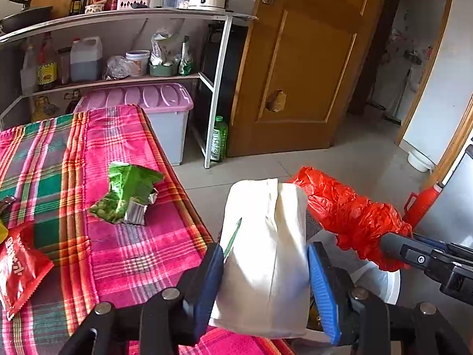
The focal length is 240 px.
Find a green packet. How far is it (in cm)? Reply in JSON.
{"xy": [132, 191], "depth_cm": 19.6}
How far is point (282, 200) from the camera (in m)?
0.12
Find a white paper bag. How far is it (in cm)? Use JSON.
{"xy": [264, 293], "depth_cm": 9.6}
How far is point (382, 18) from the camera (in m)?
1.94
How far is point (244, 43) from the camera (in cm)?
93.7
